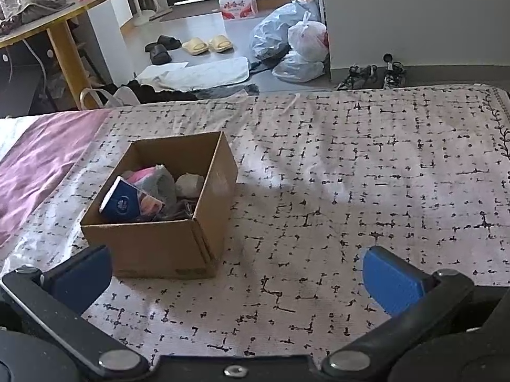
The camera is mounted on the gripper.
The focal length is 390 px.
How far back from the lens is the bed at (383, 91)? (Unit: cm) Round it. About 73 centimetres
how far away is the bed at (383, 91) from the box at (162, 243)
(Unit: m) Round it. About 0.53 metres
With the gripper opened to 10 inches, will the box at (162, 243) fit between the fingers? Yep
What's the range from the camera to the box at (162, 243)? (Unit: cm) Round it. About 44 centimetres
